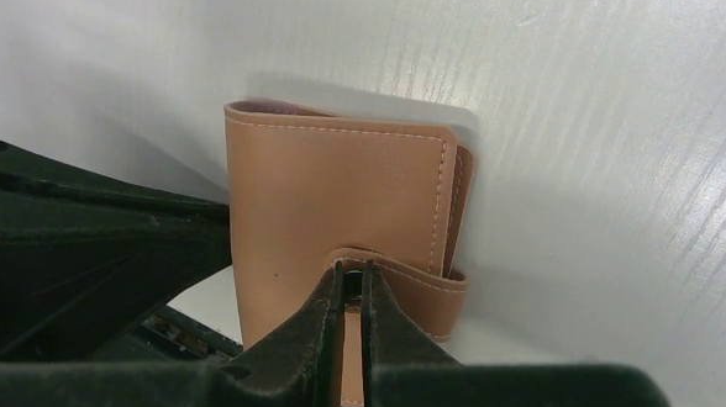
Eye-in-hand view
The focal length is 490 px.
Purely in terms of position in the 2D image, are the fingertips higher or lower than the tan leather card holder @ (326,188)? Lower
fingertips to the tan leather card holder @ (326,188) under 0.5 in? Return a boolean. False
